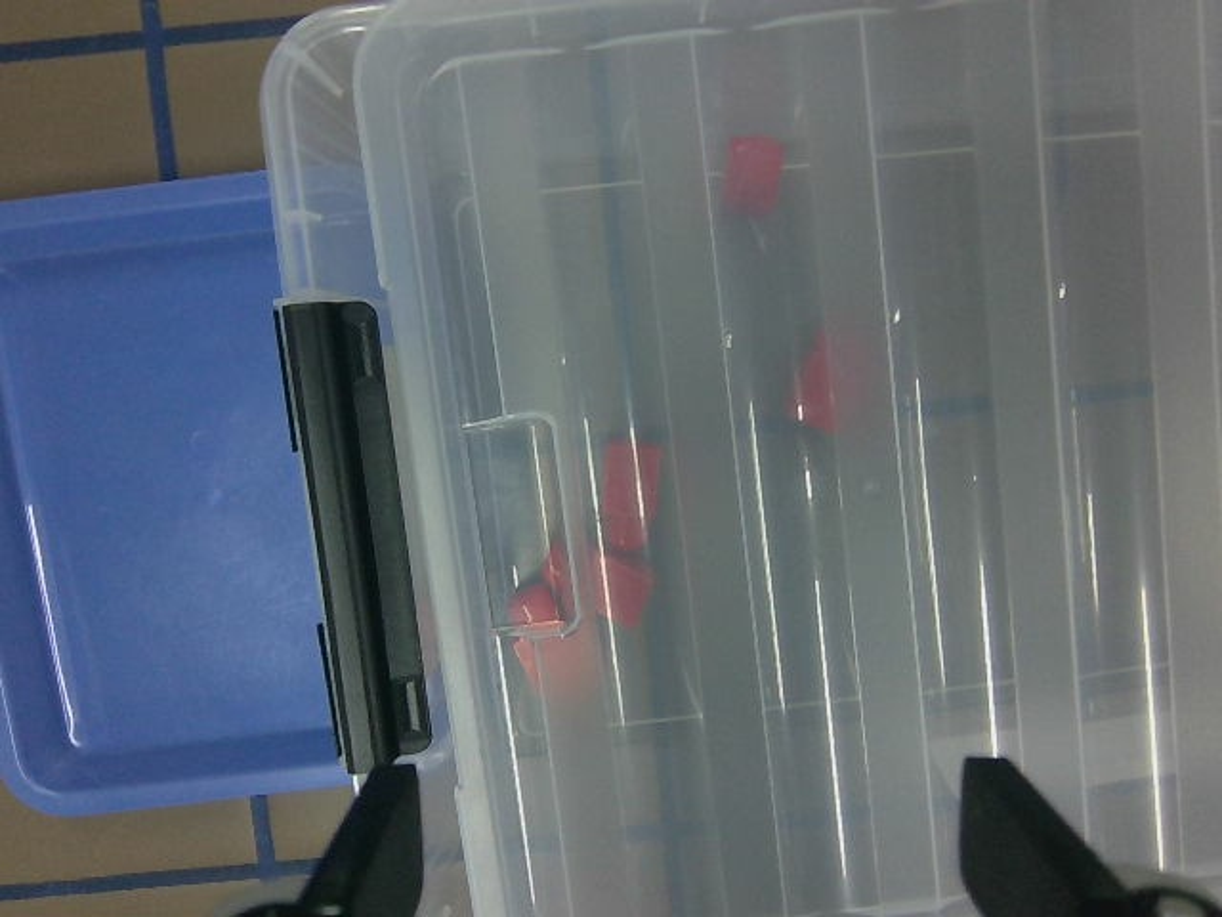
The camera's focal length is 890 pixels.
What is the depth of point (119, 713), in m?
0.504
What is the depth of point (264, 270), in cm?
48.0
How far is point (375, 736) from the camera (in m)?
0.327
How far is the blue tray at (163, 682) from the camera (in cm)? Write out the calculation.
Real size ≈ 32.9 cm
Edge pixels: (101, 191), (176, 804)
Size in the image = sqrt((176 - 101)^2 + (804 - 191)^2) = 618 px
Distance from the camera = focal length * real size / size in the image = 890 * 32.9 / 618 = 47.4 cm
